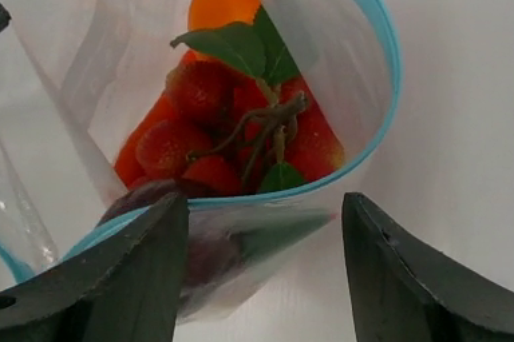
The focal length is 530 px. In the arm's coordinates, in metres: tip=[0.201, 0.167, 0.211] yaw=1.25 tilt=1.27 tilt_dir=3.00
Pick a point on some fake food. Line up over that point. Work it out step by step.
Fake food: at (224, 135)
Going straight down, the gripper lands at: (431, 265)
Gap right in the image: about -0.070 m
Gap up in the image: about 0.058 m
Image right, in the arm's axes = (cos(yaw), sin(yaw)) = (cos(1.25), sin(1.25)) = (0.315, 0.949)
Image up, in the arm's axes = (-sin(yaw), cos(yaw)) = (-0.949, 0.315)
Move = gap right * image right + gap up * image up = -0.070 * (0.315, 0.949) + 0.058 * (-0.949, 0.315) = (-0.077, -0.048) m
Goal = tip + move = (0.201, 0.167) + (-0.077, -0.048) = (0.124, 0.119) m
Length of the move = sqrt((-0.077)^2 + (-0.048)^2) = 0.091 m
Already lined up (within 0.02 m)? 0.091 >= 0.02, so no
